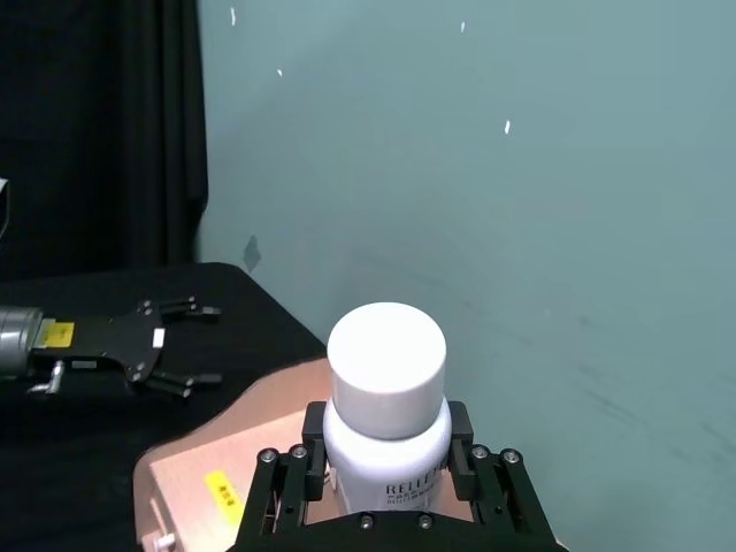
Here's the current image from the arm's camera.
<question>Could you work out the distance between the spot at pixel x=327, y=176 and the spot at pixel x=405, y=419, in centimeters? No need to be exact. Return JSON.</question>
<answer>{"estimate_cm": 56}</answer>
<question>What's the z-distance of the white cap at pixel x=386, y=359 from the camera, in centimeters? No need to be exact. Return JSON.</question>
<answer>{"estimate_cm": 13}</answer>
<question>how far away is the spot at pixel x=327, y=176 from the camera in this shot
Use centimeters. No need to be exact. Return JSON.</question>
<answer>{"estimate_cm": 65}</answer>
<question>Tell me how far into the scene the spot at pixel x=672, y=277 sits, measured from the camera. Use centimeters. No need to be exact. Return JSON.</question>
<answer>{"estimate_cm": 33}</answer>
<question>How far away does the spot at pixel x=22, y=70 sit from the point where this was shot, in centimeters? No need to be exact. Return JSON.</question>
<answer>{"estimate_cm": 75}</answer>
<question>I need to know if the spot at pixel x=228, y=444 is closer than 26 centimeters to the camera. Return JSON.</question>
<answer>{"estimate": false}</answer>
